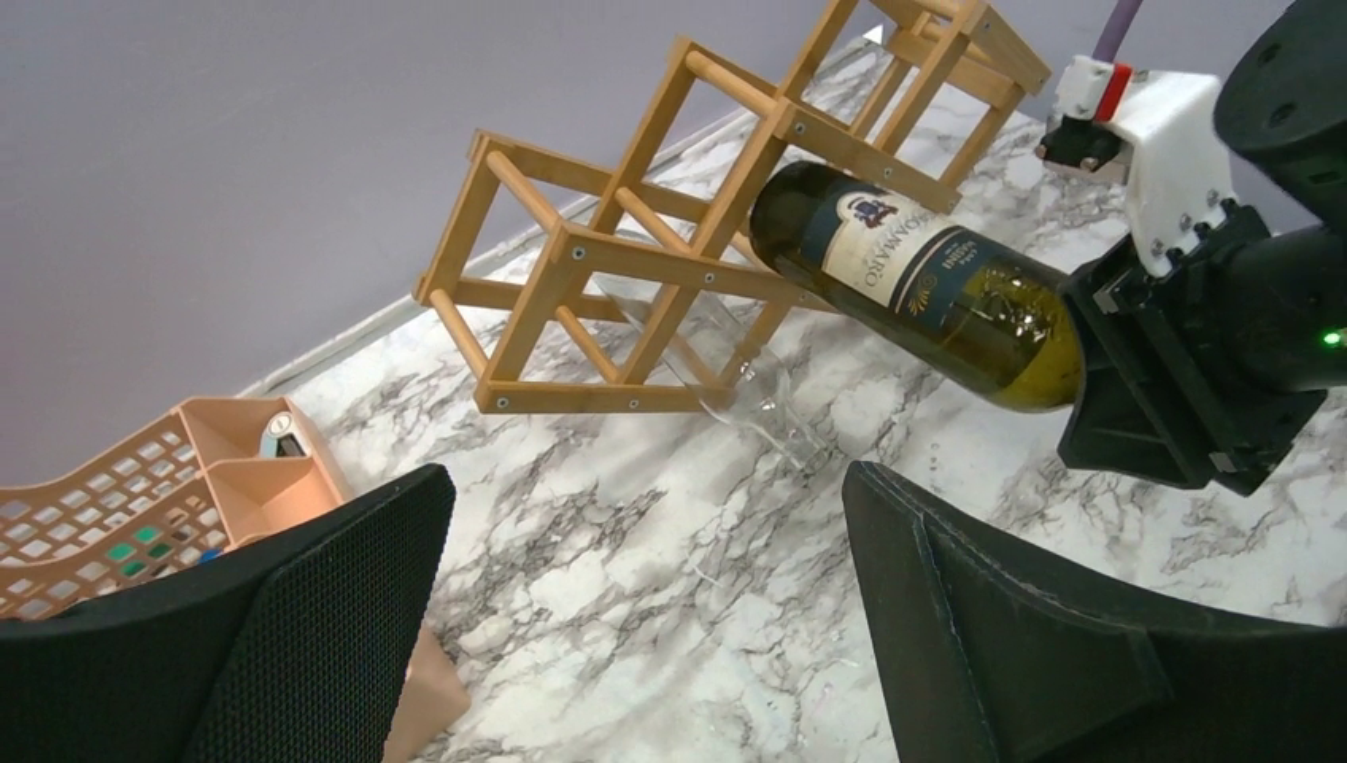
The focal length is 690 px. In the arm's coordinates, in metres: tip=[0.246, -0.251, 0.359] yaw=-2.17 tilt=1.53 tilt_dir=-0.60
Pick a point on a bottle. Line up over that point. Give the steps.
Bottle: pixel (957, 298)
Going straight down, the gripper lands at: (747, 761)
Error right in the picture ~ 0.130 m
Error up in the picture ~ 0.168 m
Picture right, in the arm's axes = (cos(yaw), sin(yaw)) = (cos(-2.17), sin(-2.17)) = (-0.564, -0.826)
Picture up, in the arm's axes = (-sin(yaw), cos(yaw)) = (0.826, -0.564)
Move = error right * picture right + error up * picture up = 0.130 * (-0.564, -0.826) + 0.168 * (0.826, -0.564) = (0.065, -0.202) m
Target = tip + move = (0.246, -0.251) + (0.065, -0.202) = (0.311, -0.453) m
Distance to move = sqrt(0.065**2 + (-0.202)**2) = 0.212 m
Lined up already (within 0.02 m)? 0.212 >= 0.02, so no
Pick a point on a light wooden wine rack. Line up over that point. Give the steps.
Light wooden wine rack: pixel (957, 43)
Going straight down, the gripper lands at: (747, 761)
Error right in the picture ~ 0.176 m
Error up in the picture ~ 0.363 m
Picture right, in the arm's axes = (cos(yaw), sin(yaw)) = (cos(-2.17), sin(-2.17)) = (-0.564, -0.826)
Picture up, in the arm's axes = (-sin(yaw), cos(yaw)) = (0.826, -0.564)
Move = error right * picture right + error up * picture up = 0.176 * (-0.564, -0.826) + 0.363 * (0.826, -0.564) = (0.201, -0.350) m
Target = tip + move = (0.246, -0.251) + (0.201, -0.350) = (0.447, -0.601) m
Distance to move = sqrt(0.201**2 + (-0.350)**2) = 0.404 m
Lined up already (within 0.02 m)? 0.404 >= 0.02, so no
